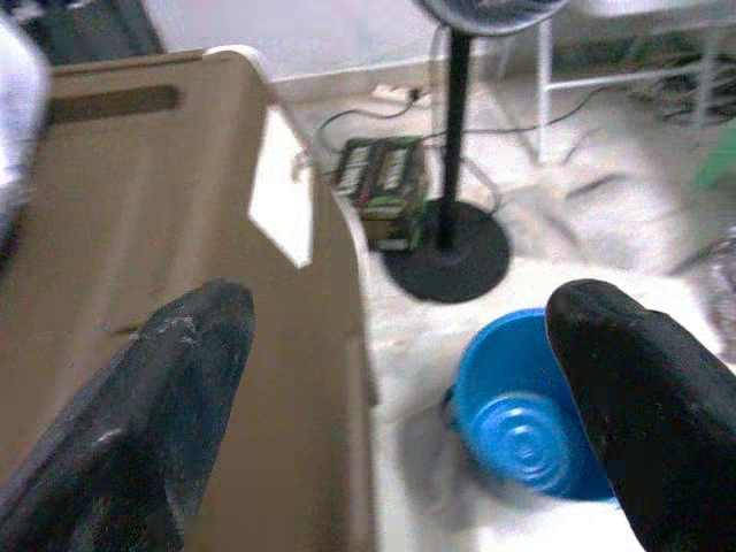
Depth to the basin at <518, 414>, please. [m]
0.812

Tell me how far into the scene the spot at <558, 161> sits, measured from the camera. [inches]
45.7

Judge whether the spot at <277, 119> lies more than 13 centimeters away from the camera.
Yes

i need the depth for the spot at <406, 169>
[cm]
97.2

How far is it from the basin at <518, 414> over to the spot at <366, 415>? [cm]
59.0

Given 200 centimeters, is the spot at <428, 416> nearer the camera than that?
Yes

